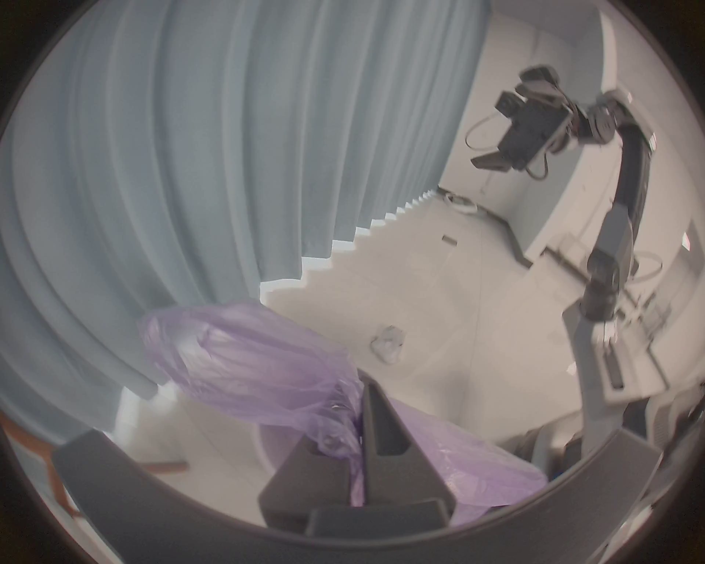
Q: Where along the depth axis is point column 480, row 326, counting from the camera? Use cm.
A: 74.8 centimetres
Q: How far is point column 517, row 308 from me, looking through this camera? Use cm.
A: 89.0 centimetres
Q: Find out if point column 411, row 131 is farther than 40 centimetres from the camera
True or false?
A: true
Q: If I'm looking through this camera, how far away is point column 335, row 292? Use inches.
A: 29.8 inches
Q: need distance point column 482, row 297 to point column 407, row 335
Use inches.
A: 22.2 inches
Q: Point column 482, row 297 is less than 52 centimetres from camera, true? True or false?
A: false
